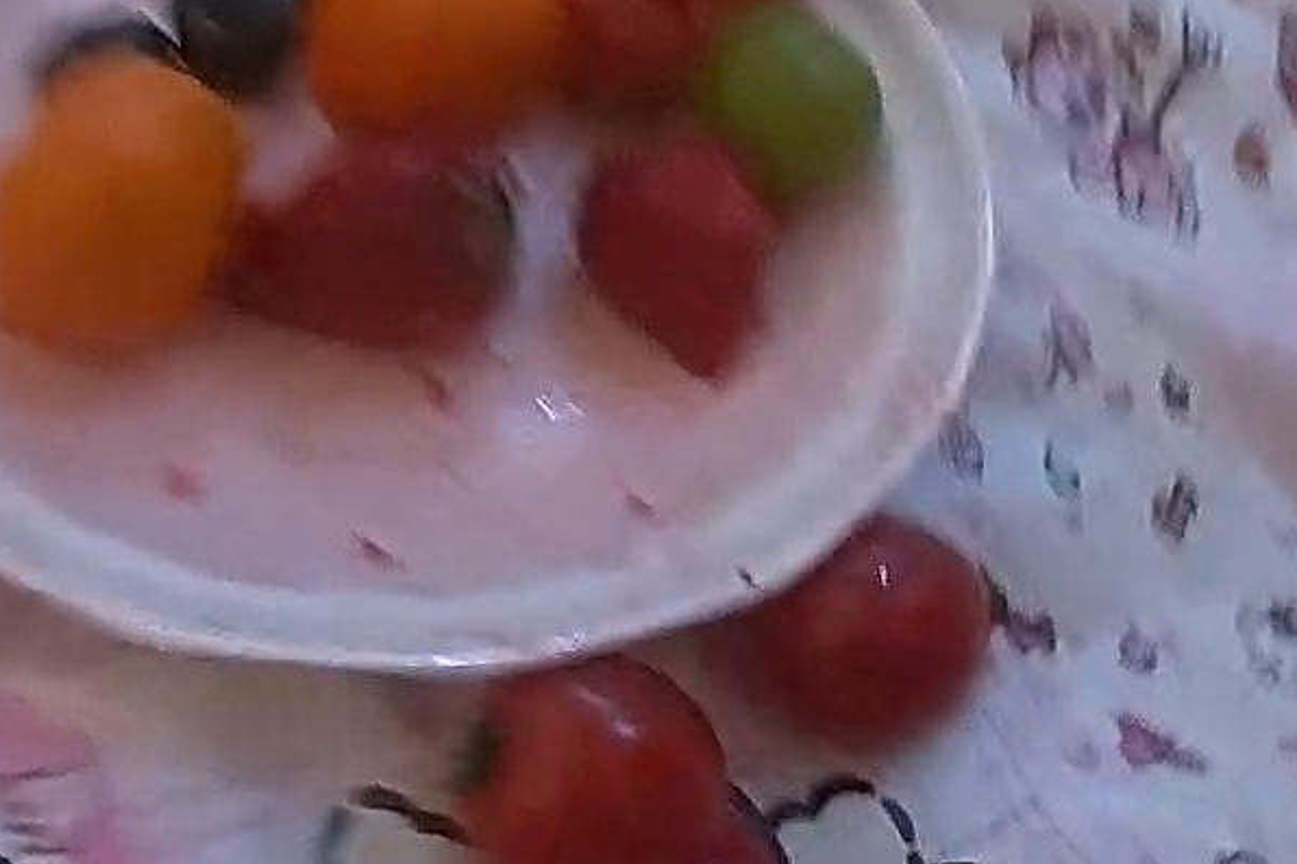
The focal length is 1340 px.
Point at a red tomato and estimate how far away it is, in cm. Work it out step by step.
Location: (601, 773)
Endpoints: (472, 753), (722, 815)
Size in pixels = √((722 − 472)² + (815 − 753)²) = 258 px
Actual size ≈ 3.0 cm
Depth = focal length × actual size ÷ size in pixels = 1340 × 3.0 ÷ 258 = 15.6 cm
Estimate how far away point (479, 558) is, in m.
0.179
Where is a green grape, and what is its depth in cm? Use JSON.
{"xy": [782, 85], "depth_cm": 20.0}
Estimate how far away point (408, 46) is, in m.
0.192
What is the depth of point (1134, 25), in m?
0.235
